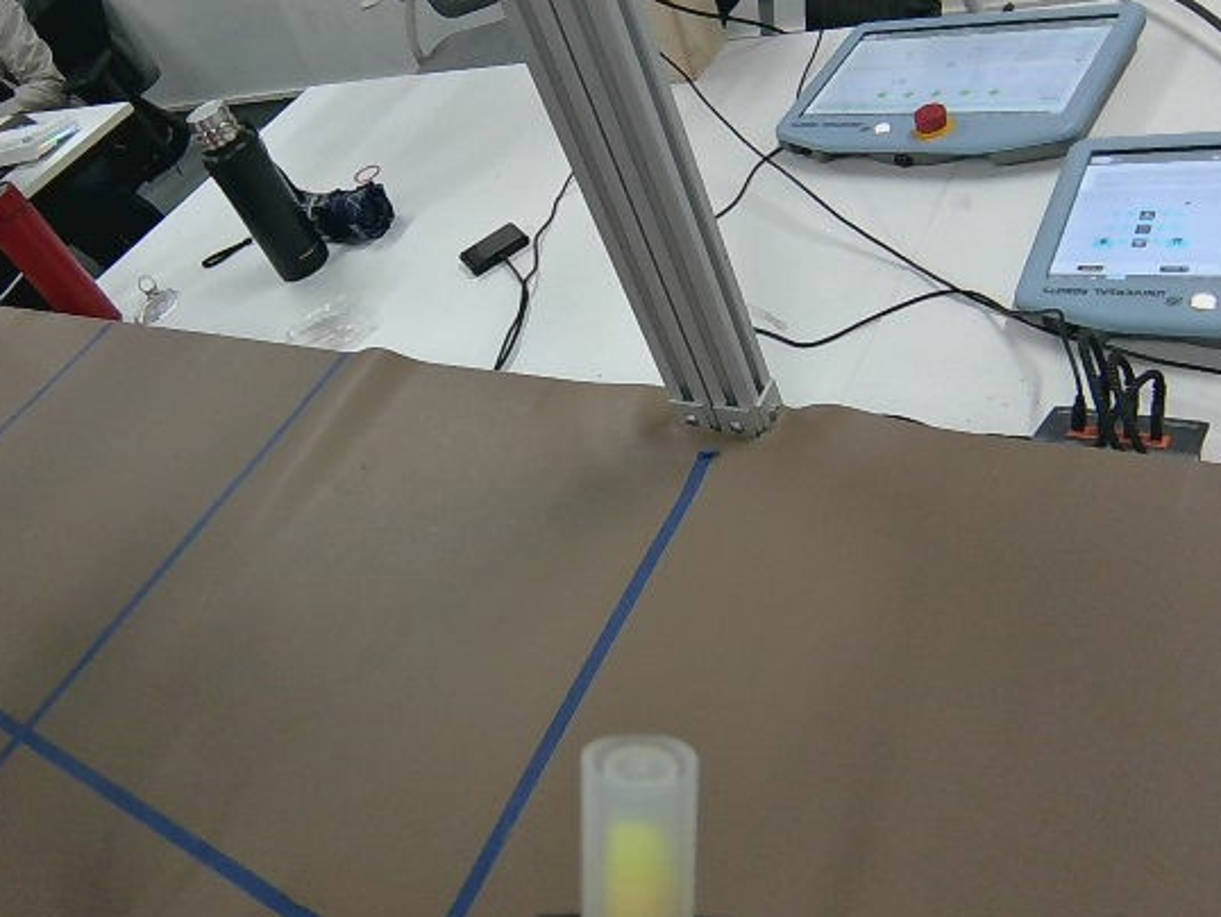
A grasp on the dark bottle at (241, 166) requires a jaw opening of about 0.07 meters.
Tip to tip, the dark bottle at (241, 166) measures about 0.23 meters.
